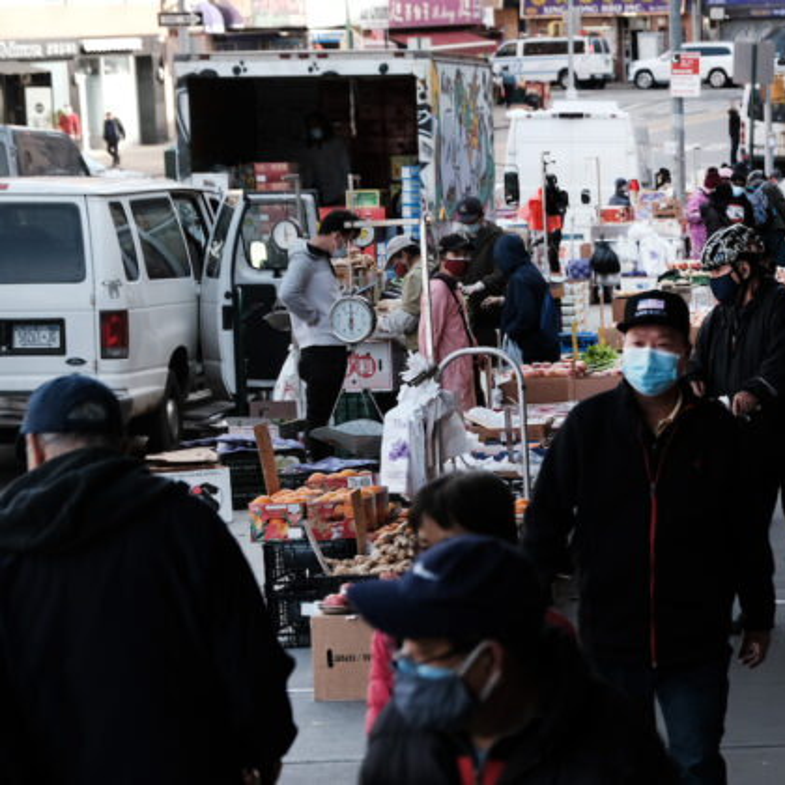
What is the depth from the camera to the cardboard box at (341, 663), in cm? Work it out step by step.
Edges: (340, 615), (340, 702)
Real size across the line of sight ≈ 36.6 cm
Size in the image = 702 - 615 = 87 px
Focal length ≈ 2070 px
Distance = focal length * real size / size in the image = 2070 * 36.6 / 87 = 870.8 cm
